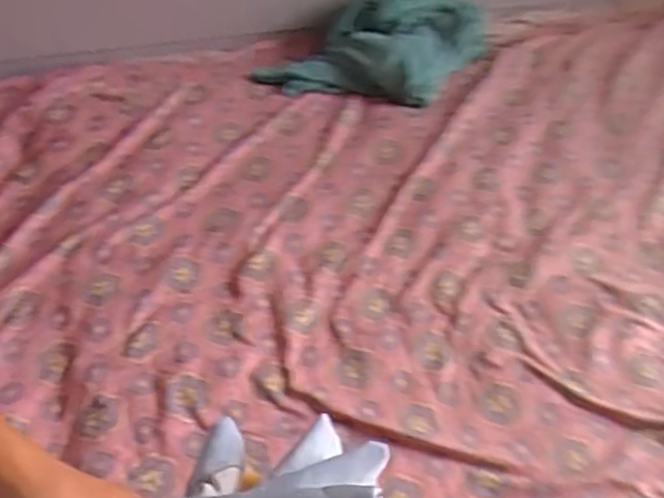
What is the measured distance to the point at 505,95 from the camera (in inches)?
44.84

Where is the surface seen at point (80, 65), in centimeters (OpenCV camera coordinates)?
(-41.0, -30.0, 117.0)

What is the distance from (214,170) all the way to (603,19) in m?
0.712

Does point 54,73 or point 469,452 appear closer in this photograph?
point 469,452

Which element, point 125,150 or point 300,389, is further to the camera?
point 125,150

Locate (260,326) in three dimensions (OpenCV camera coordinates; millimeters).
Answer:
(-89, 96, 878)

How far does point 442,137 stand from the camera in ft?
3.483

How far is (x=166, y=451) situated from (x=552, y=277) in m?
0.530

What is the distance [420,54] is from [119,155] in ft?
1.597

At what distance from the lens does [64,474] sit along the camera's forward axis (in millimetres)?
398

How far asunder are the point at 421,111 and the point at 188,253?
1.380 ft

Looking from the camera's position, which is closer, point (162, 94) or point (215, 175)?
point (215, 175)

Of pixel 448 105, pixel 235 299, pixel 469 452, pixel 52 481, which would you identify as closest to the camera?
pixel 52 481

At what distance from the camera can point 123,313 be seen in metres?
0.877

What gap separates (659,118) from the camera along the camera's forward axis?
1.093 m

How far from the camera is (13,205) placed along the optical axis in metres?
0.984

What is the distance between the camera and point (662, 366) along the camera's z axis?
0.868 meters

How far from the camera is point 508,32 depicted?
1236 mm

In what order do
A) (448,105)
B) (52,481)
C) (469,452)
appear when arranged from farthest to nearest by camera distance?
(448,105)
(469,452)
(52,481)

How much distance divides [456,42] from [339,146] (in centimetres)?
24.2

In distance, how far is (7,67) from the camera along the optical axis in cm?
120.0

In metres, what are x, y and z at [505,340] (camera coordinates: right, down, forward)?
(0.214, 0.113, 0.877)

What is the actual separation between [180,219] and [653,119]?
28.30 inches
